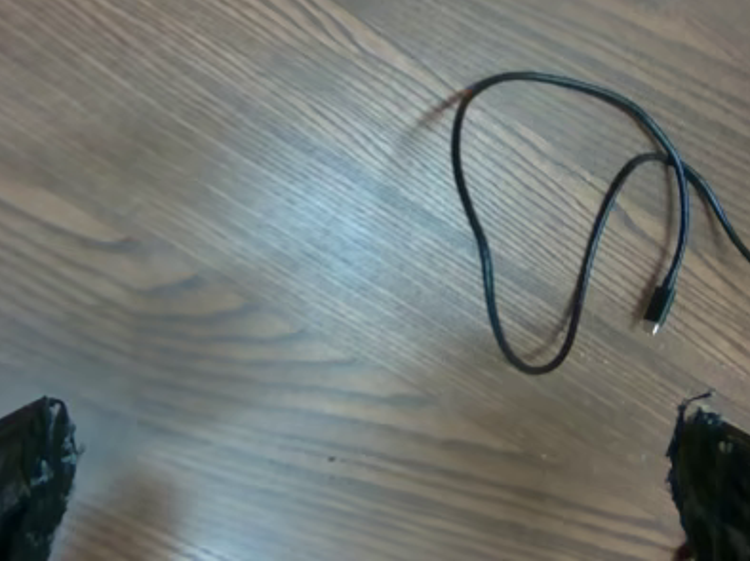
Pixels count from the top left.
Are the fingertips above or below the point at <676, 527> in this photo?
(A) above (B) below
A
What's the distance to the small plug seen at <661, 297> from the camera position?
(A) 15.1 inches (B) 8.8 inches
A
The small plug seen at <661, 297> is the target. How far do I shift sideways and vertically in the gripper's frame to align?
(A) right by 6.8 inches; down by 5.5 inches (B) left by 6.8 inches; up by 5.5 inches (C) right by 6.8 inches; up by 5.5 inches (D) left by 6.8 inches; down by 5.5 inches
A
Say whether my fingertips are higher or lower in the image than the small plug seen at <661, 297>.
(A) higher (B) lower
B
